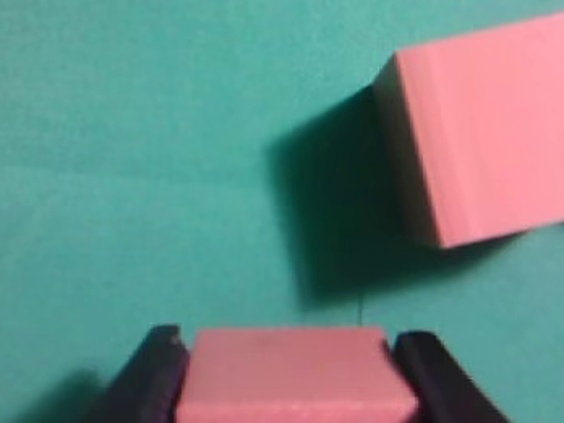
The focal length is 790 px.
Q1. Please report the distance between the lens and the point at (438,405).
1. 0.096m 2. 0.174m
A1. 1

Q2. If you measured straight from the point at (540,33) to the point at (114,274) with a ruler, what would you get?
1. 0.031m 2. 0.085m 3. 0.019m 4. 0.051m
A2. 2

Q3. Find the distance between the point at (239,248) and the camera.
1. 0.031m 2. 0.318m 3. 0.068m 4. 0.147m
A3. 4

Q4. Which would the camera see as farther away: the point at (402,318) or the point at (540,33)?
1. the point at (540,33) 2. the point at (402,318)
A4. 2

